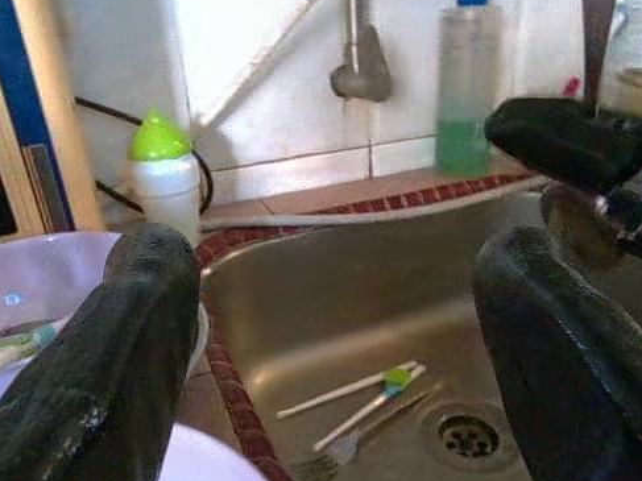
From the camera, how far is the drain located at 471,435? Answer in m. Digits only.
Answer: 0.463
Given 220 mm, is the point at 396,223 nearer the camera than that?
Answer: no
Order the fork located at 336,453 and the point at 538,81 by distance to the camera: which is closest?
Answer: fork located at 336,453
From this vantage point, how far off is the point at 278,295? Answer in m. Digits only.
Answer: 0.499
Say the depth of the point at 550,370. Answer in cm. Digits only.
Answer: 7.5
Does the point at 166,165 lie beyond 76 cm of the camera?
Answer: no
